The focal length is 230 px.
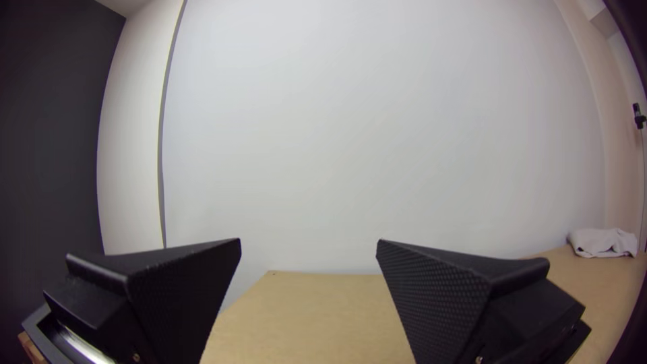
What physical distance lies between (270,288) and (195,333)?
46.1 cm

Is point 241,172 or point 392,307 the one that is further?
point 241,172

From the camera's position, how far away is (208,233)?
24.91 inches

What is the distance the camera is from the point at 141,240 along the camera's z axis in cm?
70.3

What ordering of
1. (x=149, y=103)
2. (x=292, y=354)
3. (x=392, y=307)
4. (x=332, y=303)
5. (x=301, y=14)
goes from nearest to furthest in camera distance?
(x=292, y=354) < (x=392, y=307) < (x=332, y=303) < (x=301, y=14) < (x=149, y=103)

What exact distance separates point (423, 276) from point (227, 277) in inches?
3.04

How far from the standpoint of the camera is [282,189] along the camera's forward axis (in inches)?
23.20

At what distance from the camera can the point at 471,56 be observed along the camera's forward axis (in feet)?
1.589

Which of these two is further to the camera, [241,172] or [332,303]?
[241,172]

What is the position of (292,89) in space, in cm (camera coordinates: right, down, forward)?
(-4.3, -25.2, 58.3)

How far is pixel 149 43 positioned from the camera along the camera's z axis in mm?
730

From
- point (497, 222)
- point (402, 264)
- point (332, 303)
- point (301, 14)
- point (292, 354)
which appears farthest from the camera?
point (301, 14)

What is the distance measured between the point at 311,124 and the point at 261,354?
508 millimetres

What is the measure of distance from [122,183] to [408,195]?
1.029m

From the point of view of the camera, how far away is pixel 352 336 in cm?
29.4

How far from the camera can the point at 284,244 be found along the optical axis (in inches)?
23.11

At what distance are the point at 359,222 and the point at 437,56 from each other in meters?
0.512

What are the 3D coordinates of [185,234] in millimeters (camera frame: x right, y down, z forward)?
(-391, 159, 652)

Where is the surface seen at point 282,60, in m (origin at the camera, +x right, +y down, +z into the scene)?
(-0.076, -0.351, 0.588)

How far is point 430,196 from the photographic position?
52.1 centimetres

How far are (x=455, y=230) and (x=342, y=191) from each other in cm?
31.7

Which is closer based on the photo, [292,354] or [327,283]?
[292,354]

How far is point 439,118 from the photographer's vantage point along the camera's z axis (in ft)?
1.690
